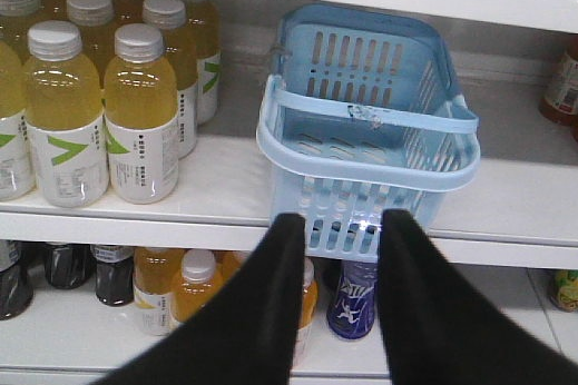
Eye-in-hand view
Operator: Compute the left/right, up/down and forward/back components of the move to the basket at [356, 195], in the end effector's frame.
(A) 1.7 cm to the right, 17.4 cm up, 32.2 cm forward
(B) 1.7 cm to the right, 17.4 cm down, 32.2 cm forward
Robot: B
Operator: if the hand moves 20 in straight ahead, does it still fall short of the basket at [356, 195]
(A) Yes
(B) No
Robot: B
